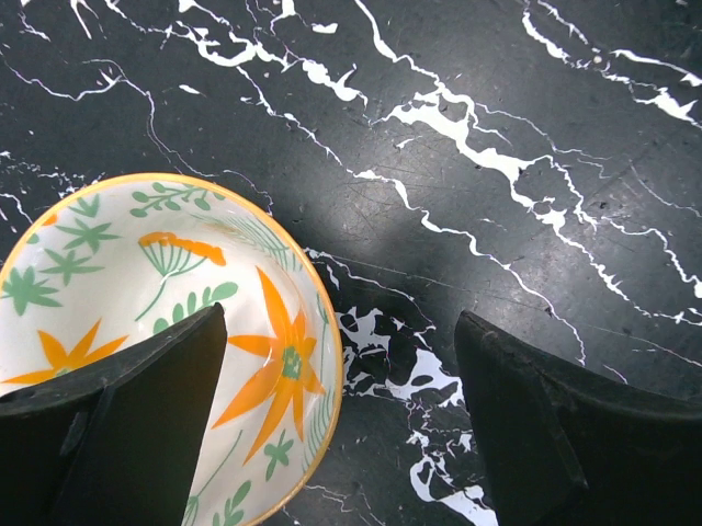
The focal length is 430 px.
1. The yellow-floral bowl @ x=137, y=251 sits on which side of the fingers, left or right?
Left.
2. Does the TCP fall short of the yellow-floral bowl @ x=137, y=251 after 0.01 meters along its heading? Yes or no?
Yes.
